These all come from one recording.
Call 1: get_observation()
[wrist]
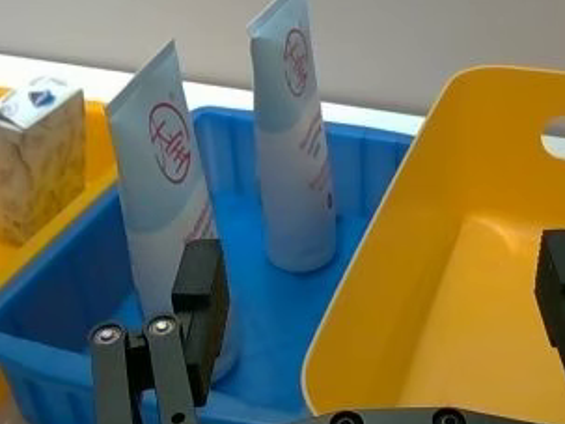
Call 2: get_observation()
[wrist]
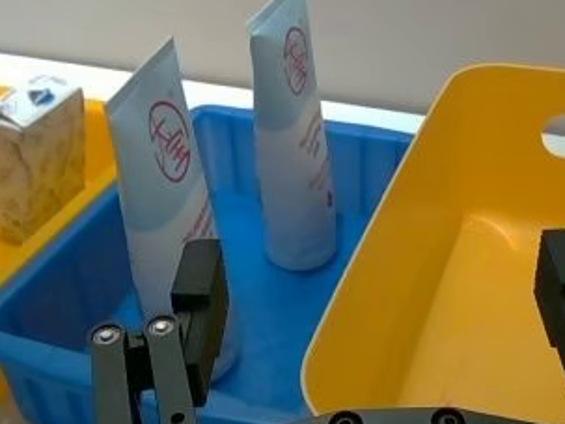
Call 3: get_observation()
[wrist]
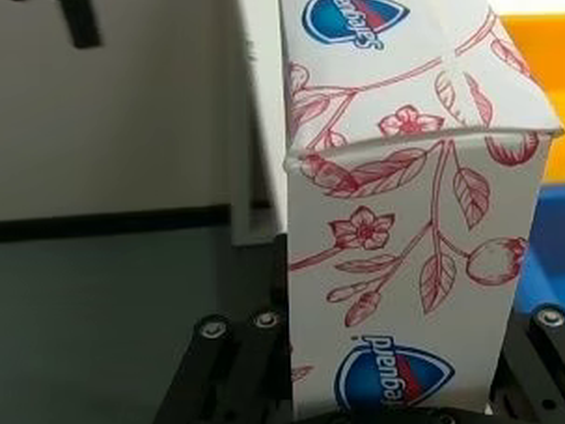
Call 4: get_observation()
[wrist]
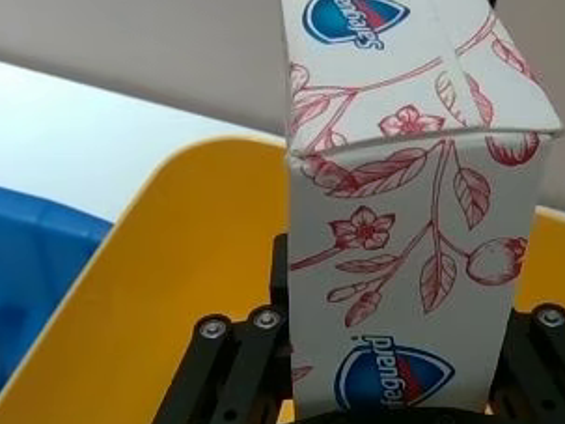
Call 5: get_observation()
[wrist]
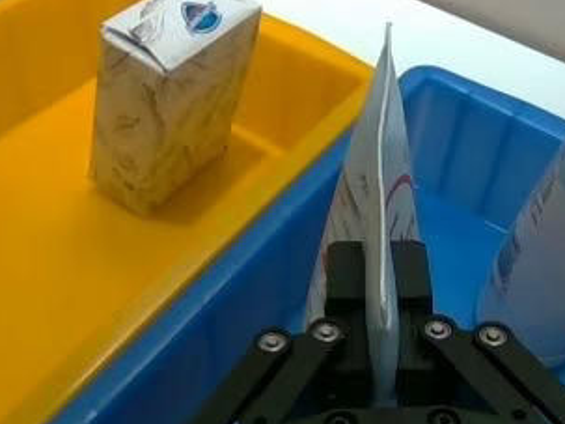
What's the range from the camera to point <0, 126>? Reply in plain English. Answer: Relative to the camera, point <0, 126> sits at a depth of 0.358 m.
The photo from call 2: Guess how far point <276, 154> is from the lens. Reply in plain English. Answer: Relative to the camera, point <276, 154> sits at a depth of 0.408 m.
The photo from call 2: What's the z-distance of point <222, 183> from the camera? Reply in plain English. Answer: Looking through the camera, point <222, 183> is about 0.525 m away.
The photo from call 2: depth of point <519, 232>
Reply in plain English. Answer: Point <519, 232> sits 0.463 m from the camera.
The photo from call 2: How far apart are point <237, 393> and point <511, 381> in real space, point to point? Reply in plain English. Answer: Going straight from point <237, 393> to point <511, 381> covers 0.141 m.
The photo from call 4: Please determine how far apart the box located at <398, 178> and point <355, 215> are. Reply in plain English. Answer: The vector from the box located at <398, 178> to point <355, 215> has a length of 0.008 m.
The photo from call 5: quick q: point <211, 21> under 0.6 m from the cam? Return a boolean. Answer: true
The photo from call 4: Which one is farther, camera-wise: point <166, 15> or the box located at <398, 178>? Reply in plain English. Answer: Comparing point <166, 15> with the box located at <398, 178>, the object at greater depth is point <166, 15>.
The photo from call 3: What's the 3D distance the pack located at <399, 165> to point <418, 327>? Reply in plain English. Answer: Going straight from the pack located at <399, 165> to point <418, 327> covers 0.033 m.
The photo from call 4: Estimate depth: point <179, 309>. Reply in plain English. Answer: Relative to the camera, point <179, 309> sits at a depth of 0.301 m.
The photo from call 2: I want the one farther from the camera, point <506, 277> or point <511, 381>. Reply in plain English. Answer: Ranking point <506, 277> and point <511, 381> by depth, the farther comes out as point <506, 277>.
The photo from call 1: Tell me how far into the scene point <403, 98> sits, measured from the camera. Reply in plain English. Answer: Point <403, 98> lies at roughly 0.617 m from the camera.
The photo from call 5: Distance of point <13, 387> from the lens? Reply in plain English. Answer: The distance between the lens and point <13, 387> is 0.284 m.
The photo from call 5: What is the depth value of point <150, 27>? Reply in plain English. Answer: The distance from the camera to point <150, 27> is 0.264 m.
